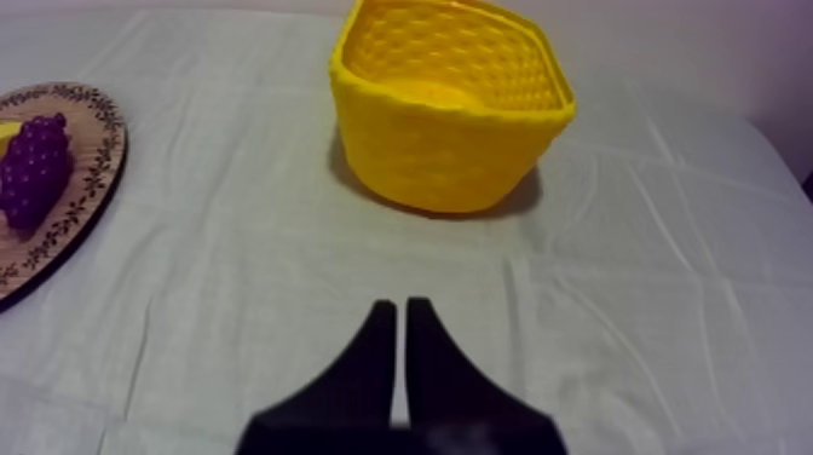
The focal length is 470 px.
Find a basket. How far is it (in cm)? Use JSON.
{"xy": [438, 139], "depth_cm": 30.1}
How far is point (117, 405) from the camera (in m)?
0.219
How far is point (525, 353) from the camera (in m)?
0.298
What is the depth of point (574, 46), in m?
0.620
